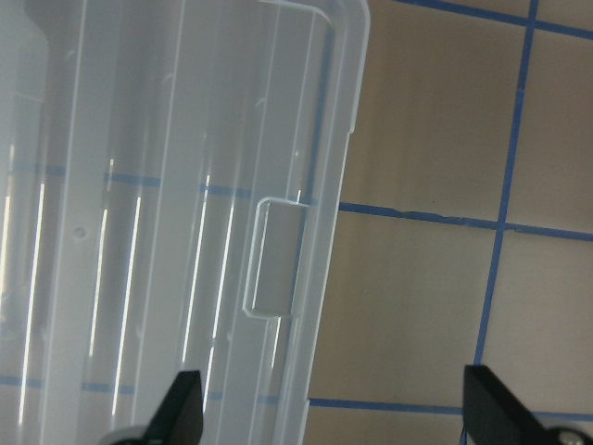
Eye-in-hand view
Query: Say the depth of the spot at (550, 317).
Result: 0.539 metres
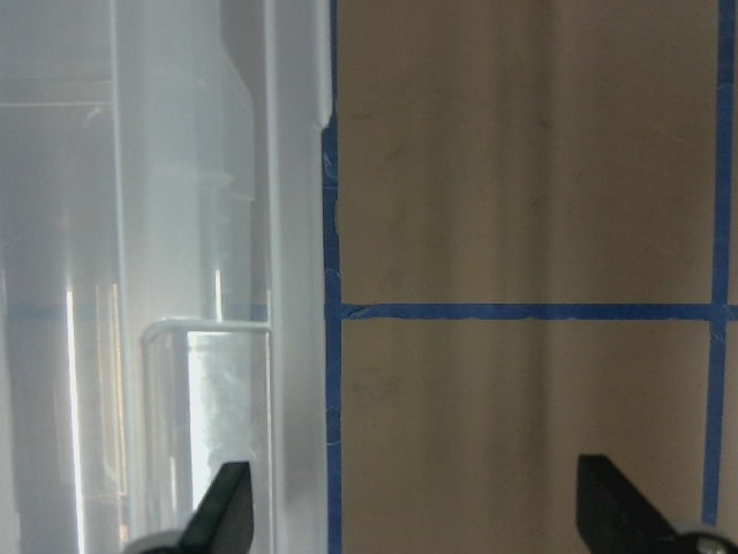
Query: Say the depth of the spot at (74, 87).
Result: 0.318 metres
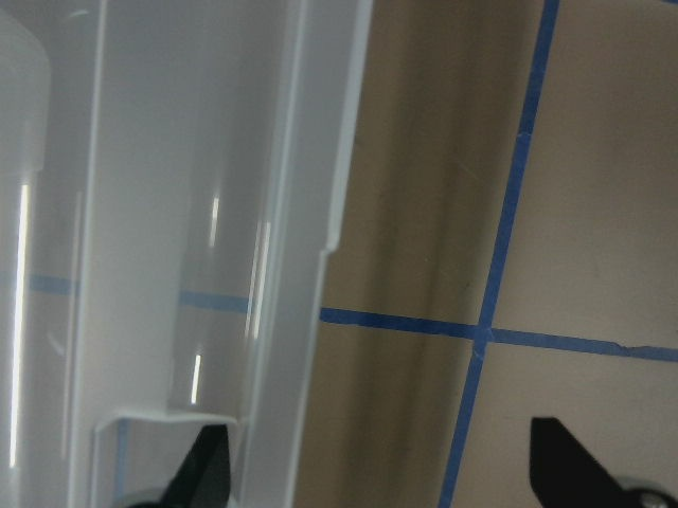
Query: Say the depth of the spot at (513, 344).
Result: 0.345 metres
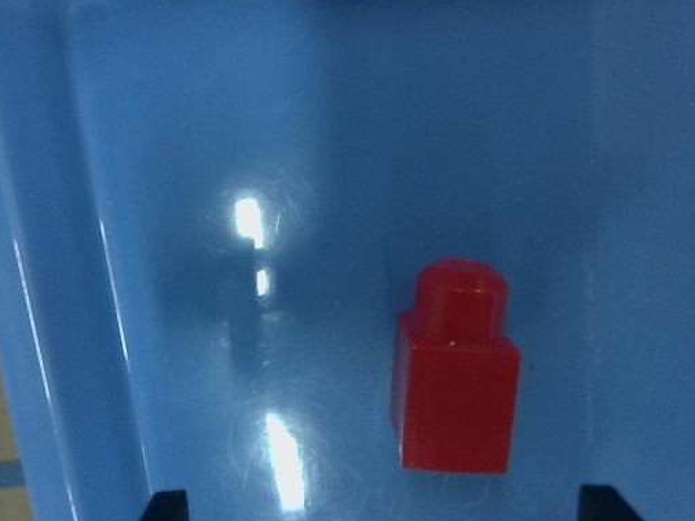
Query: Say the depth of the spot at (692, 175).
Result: 0.198 metres
